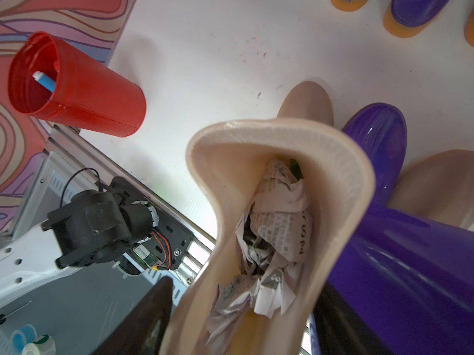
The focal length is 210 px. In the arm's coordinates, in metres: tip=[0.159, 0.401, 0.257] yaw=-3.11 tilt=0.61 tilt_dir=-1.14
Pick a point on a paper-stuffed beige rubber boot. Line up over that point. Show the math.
Paper-stuffed beige rubber boot: pixel (445, 189)
Going straight down, the gripper lands at: (285, 217)
Gap right in the picture ≈ 0.182 m
Gap up in the picture ≈ 0.042 m
Picture right, in the arm's axes = (cos(yaw), sin(yaw)) = (cos(-3.11), sin(-3.11)) = (-1.000, -0.032)
Picture up, in the arm's axes = (-sin(yaw), cos(yaw)) = (0.032, -1.000)
Move = gap right × picture right + gap up × picture up = 0.182 × (-1.000, -0.032) + 0.042 × (0.032, -1.000) = (-0.181, -0.048) m
New position = tip + move = (0.159, 0.401) + (-0.181, -0.048) = (-0.022, 0.353) m
Distance to move = √((-0.181)² + (-0.048)²) = 0.187 m
Lined up before moving (within 0.02 m)? 0.187 ≥ 0.02, so no
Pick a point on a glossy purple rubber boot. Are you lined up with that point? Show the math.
Glossy purple rubber boot: pixel (376, 128)
Going straight down, the gripper lands at: (285, 217)
Gap right in the picture ≈ 0.117 m
Gap up in the picture ≈ 0.111 m
Picture right, in the arm's axes = (cos(yaw), sin(yaw)) = (cos(-3.11), sin(-3.11)) = (-1.000, -0.032)
Picture up, in the arm's axes = (-sin(yaw), cos(yaw)) = (0.032, -1.000)
Move = gap right × picture right + gap up × picture up = 0.117 × (-1.000, -0.032) + 0.111 × (0.032, -1.000) = (-0.113, -0.115) m
New position = tip + move = (0.159, 0.401) + (-0.113, -0.115) = (0.046, 0.286) m
Distance to move = √((-0.113)² + (-0.115)²) = 0.161 m
Lined up (within 0.02 m)? 0.161 ≥ 0.02, so no
